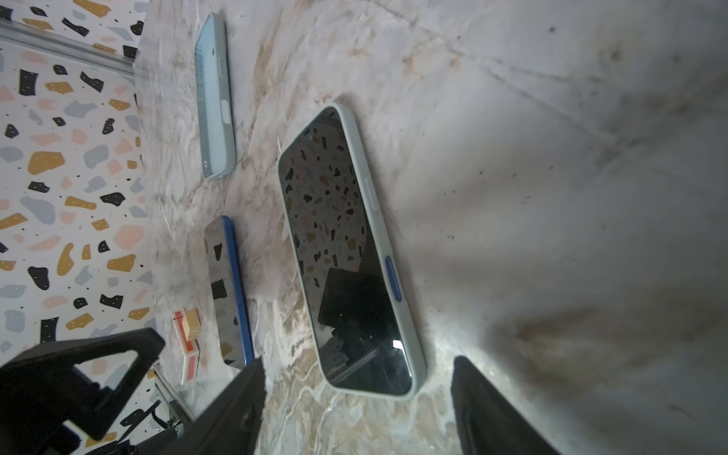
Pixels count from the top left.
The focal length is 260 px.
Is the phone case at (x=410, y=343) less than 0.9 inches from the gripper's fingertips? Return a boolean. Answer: False
